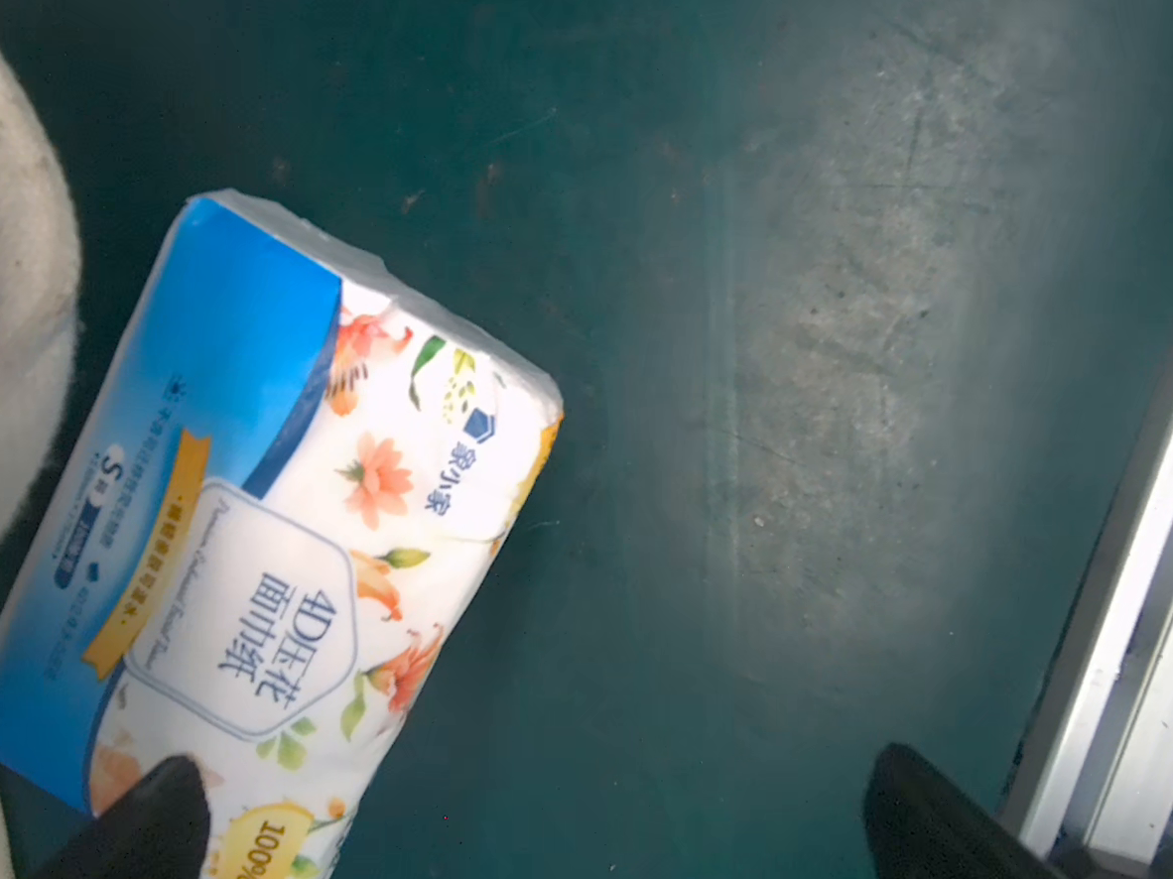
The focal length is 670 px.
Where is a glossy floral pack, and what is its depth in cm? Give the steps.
Position in the image: (316, 446)
Edge pixels: (70, 461), (438, 653)
Apparent size = sqrt((438 - 70)^2 + (653 - 461)^2) = 415 px
True size ≈ 8.1 cm
Depth = focal length * true size / apparent size = 670 * 8.1 / 415 = 13.1 cm
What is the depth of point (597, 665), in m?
0.21
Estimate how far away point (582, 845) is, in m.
0.21
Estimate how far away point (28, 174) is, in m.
0.11
